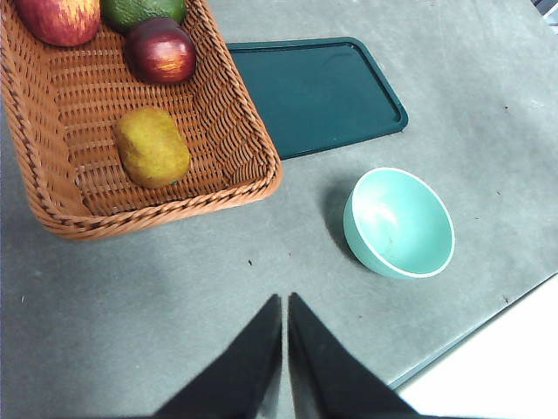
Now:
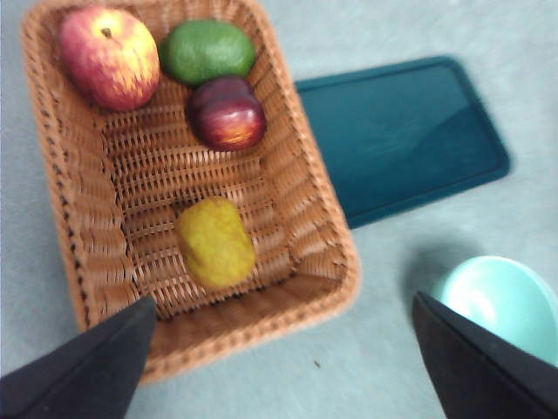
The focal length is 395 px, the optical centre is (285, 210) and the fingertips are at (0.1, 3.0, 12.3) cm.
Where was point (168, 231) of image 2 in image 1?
[109, 146]
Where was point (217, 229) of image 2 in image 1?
[155, 126]
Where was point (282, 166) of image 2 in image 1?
[213, 96]
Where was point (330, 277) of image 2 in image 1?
[257, 175]
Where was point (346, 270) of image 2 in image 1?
[270, 166]
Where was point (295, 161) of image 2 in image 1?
[223, 89]
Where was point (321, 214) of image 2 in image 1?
[248, 127]
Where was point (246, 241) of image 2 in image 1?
[181, 140]
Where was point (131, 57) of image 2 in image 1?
out of view
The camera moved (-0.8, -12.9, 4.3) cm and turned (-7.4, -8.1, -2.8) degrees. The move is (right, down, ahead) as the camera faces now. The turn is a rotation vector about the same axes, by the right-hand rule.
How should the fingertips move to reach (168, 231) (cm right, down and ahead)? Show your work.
Match in image 1: (109, 146)
Lens distortion: small
Corrected for the turn = (109, 146) rotated by (7.4, 8.1, 2.8) degrees = (173, 90)
Disparity in y = 90 - 231 = -141 px
Pixels from centre = 90 - 210 = -120 px
Depth = (focal length × move down - pixels from centre × move ahead) / disparity = (395 × (-12.9) - (-120) × 4.3) / (-141) = (-5095.5 - (-516)) / (-141) = -4579.5 / (-141) = 32.5 cm
Right of the camera = (x - centre x) × depth / focal length = (168 - 285) × 32.5 / 395 = -9.6 cm
Down from the camera = (y - centre y) × depth / focal length = (231 - 210) × 32.5 / 395 = 1.7 cm
Offset = (right, down, depth) - fingertips = (-9.6, 1.7, 32.5) - (0.1, 3.0, 12.3) = (-9.7, -1.3, 20.2) cm
Between the fingers? no
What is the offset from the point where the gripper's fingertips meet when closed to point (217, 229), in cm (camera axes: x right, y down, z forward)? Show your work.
Match in image 1: (155, 126)
Lens distortion: small
Corrected for the turn = (155, 126) rotated by (7.4, 8.1, 2.8) degrees = (216, 70)
Disparity in y = 70 - 229 = -159 px
Pixels from centre = 70 - 210 = -140 px
Depth = (focal length × move down - pixels from centre × move ahead) / disparity = (395 × (-12.9) - (-140) × 4.3) / (-159) = (-5095.5 - (-602)) / (-159) = -4493.5 / (-159) = 28.3 cm
Right of the camera = (x - centre x) × depth / focal length = (217 - 285) × 28.3 / 395 = -4.9 cm
Down from the camera = (y - centre y) × depth / focal length = (229 - 210) × 28.3 / 395 = 1.4 cm
Offset = (right, down, depth) - fingertips = (-4.9, 1.4, 28.3) - (0.1, 3.0, 12.3) = (-5.0, -1.6, 16.0) cm
Between the fingers? no
